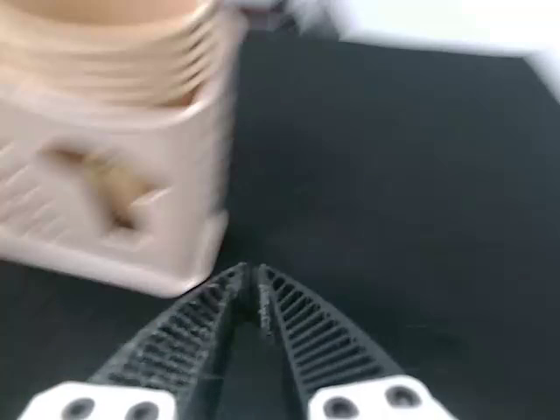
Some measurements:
I need to know: is the spot at pixel (477, 140) over 80 centimetres from the camera?
Options: No | Yes
Answer: No
Please tell me the depth of the spot at pixel (155, 340) as seen from the camera.
Options: 15 centimetres | 38 centimetres | 24 centimetres | 9 centimetres
Answer: 9 centimetres
More than 50 centimetres between the camera and the spot at pixel (458, 143)?
Options: No | Yes
Answer: No
